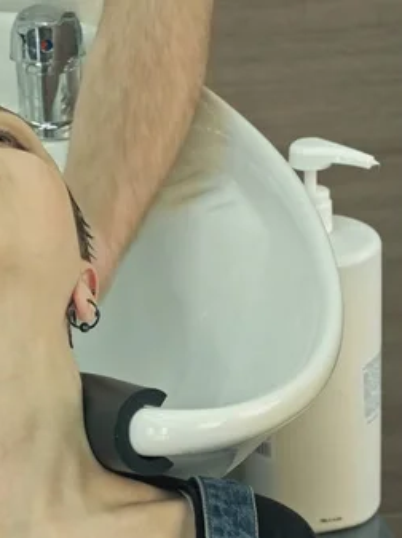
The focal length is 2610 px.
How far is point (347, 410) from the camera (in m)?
1.576
